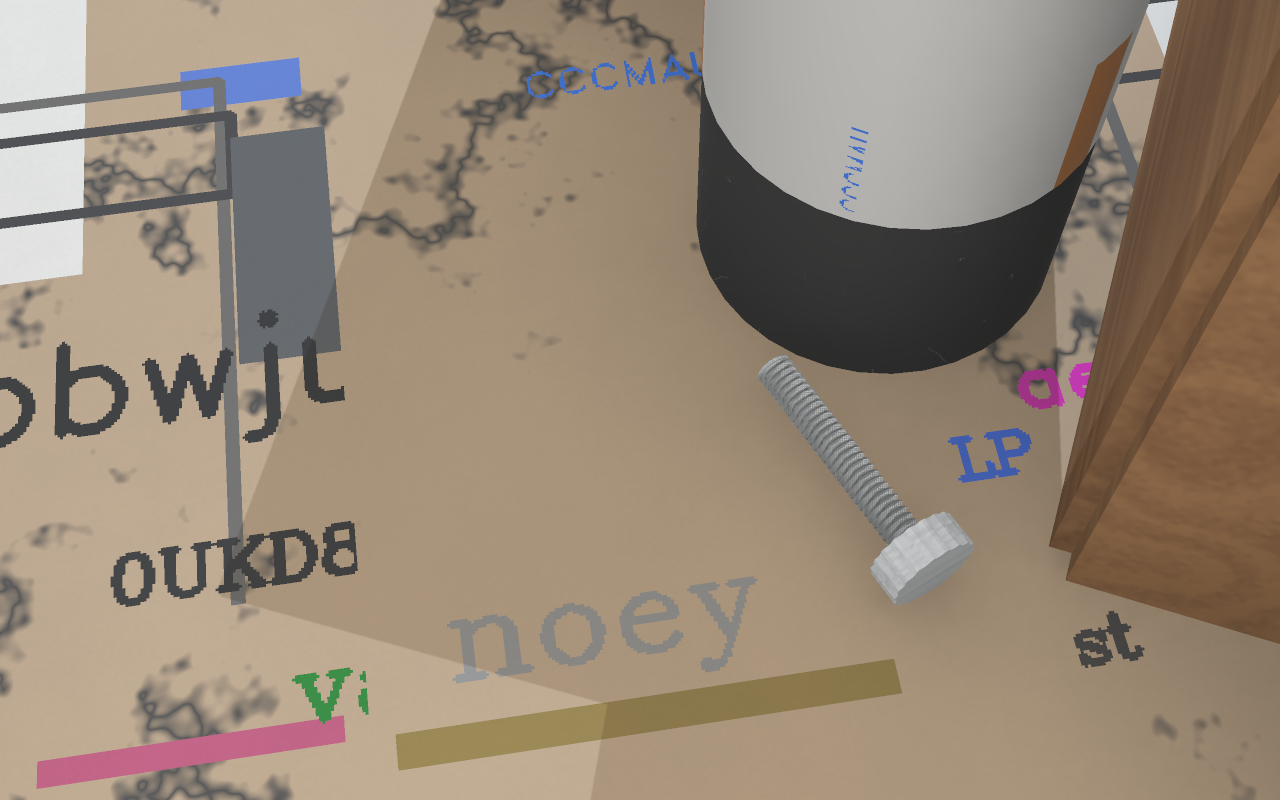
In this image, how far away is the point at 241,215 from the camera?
0.909 ft

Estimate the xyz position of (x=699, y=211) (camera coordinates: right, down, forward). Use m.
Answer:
(0.010, -0.031, 0.267)

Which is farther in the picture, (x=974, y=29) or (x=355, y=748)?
(x=355, y=748)

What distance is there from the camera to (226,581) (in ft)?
0.802

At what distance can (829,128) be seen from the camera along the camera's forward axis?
0.212 meters

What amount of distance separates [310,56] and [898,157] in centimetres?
12.8

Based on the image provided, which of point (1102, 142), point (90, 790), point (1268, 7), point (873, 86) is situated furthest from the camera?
point (1102, 142)

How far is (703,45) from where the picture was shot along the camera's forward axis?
0.234 meters

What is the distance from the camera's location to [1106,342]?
0.248 metres

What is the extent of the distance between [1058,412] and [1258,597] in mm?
44

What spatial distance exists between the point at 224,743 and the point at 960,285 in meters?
0.125

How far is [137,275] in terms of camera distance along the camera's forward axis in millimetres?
271

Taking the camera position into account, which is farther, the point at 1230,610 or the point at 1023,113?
the point at 1230,610

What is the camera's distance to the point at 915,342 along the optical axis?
0.253 m

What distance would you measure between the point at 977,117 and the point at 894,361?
6.0cm

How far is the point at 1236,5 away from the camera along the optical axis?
20.8cm

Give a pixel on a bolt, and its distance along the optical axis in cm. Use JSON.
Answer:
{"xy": [907, 540], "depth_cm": 23.2}

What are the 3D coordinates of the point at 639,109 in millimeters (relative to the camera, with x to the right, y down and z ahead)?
(0, -51, 287)
